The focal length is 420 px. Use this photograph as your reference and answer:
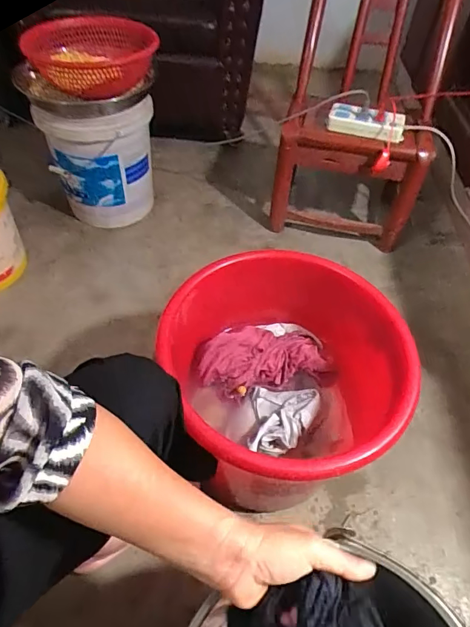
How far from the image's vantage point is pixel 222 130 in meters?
1.374

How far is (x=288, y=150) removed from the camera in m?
1.059

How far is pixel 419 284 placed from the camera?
1160mm

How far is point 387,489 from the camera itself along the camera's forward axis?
2.632 ft

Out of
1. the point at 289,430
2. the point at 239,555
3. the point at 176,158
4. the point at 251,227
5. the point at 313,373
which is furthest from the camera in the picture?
the point at 176,158

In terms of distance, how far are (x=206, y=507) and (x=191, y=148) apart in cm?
132.2

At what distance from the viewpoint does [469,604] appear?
0.687 m

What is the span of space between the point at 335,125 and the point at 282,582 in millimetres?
1037

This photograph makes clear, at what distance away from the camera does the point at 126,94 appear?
3.152 feet

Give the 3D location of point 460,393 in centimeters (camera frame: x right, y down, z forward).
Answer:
(51.0, 18.0, 95.2)

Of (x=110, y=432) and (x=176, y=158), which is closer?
(x=110, y=432)

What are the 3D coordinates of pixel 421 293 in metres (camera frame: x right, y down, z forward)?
(0.507, -0.054, 1.145)

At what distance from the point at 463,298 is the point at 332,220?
0.411 m

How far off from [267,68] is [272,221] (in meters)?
0.907

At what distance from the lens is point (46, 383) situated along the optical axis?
1.142ft

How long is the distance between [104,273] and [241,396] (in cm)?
57.8

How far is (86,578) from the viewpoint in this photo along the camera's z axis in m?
0.673

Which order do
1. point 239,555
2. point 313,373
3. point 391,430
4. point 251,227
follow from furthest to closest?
point 251,227
point 313,373
point 391,430
point 239,555

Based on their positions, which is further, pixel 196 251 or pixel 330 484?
pixel 196 251

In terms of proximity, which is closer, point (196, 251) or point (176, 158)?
point (196, 251)

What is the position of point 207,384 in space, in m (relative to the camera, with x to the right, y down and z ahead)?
(-0.047, 0.120, 0.714)

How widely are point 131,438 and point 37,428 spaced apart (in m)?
0.080

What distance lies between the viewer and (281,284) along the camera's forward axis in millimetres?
758
